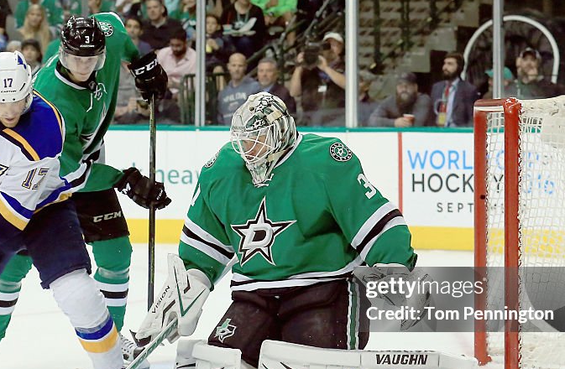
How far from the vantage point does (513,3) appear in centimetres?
1440

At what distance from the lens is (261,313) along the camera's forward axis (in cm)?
668

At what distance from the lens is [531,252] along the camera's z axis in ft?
25.3

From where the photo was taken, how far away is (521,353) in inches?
262

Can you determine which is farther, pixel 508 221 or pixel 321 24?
pixel 321 24

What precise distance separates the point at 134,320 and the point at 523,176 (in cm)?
323

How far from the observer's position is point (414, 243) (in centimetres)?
1384

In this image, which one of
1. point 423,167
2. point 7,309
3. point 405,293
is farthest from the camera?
point 423,167

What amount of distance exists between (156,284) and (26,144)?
5142 millimetres

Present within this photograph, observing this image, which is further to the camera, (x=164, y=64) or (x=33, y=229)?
(x=164, y=64)

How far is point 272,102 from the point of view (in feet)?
21.4

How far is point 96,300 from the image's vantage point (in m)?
6.57

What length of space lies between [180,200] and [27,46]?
2275mm

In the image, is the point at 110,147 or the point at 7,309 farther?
the point at 110,147

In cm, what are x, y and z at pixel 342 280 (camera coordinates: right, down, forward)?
(16, 26, 664)

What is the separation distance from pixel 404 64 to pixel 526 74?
949mm

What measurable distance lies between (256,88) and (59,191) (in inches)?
341

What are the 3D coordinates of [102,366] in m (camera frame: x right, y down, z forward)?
(-0.50, 0.51, 6.75)

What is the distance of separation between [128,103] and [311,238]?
9158mm

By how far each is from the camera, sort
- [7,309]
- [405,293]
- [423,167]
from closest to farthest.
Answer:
[405,293], [7,309], [423,167]

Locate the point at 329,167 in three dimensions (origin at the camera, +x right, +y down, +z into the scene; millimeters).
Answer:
(126, -46, 6556)

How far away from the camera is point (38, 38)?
53.9 ft

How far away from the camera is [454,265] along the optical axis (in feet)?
41.6
